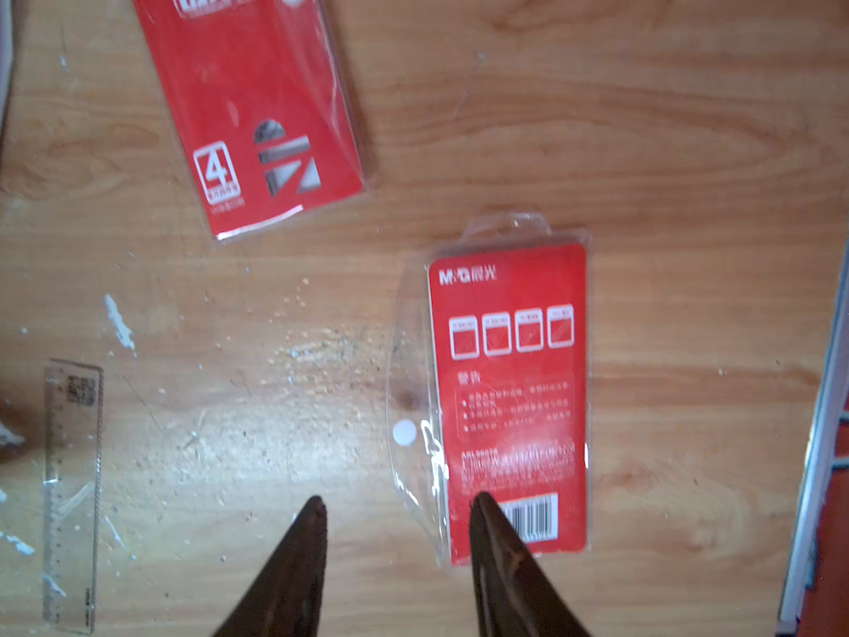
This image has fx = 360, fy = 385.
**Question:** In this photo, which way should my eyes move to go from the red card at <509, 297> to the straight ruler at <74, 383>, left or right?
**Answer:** left

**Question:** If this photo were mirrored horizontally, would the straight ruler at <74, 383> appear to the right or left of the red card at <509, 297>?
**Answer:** right

